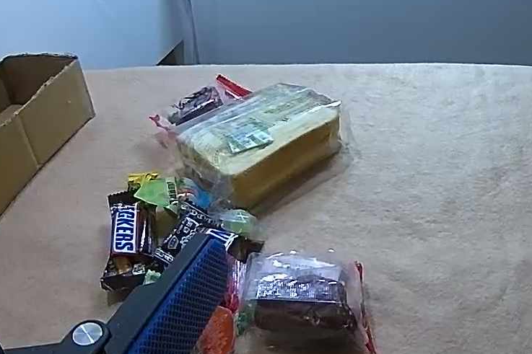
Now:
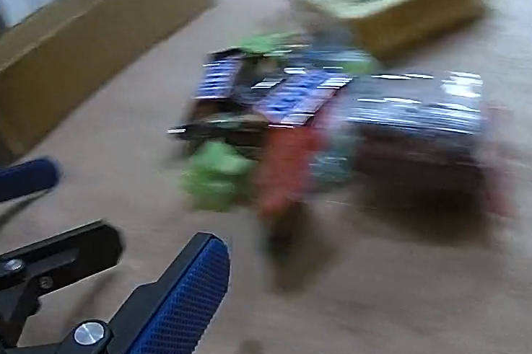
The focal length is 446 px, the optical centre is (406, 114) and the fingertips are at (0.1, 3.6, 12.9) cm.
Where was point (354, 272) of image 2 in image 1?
out of view
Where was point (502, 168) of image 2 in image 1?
[365, 309]
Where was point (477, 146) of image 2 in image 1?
[344, 294]
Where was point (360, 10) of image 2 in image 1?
[234, 165]
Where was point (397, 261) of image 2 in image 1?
out of view
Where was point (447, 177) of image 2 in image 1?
[324, 331]
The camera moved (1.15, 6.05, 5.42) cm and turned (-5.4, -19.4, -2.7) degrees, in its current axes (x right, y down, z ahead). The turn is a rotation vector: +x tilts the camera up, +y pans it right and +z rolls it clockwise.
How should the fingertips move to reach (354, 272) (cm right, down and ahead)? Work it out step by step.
Same point in image 1: out of view, so can't triangulate
Depth by eye ≈ 13.6 cm
Right of the camera ≈ -1.7 cm
Down from the camera ≈ 5.1 cm
From the fingertips = (right, down, depth) - fingertips = (-1.7, 5.1, 13.6) - (0.1, 3.6, 12.9) = (-1.8, 1.5, 0.7) cm
Would the fingertips close on that exact spot? maybe
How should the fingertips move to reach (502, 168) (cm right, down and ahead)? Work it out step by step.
Same point in image 1: (365, 309)
Lens distortion: too large to triangulate
Depth by eye ≈ 16.6 cm
Right of the camera = (x - centre x) * depth / focal length = (502 - 406) * 16.6 / 446 = 3.6 cm
Down from the camera = (y - centre y) * depth / focal length = (168 - 114) * 16.6 / 446 = 2.0 cm
From the fingertips = (right, down, depth) - fingertips = (3.6, 2.0, 16.6) - (0.1, 3.6, 12.9) = (3.5, -1.6, 3.7) cm
Would the fingertips close on that exact spot? no
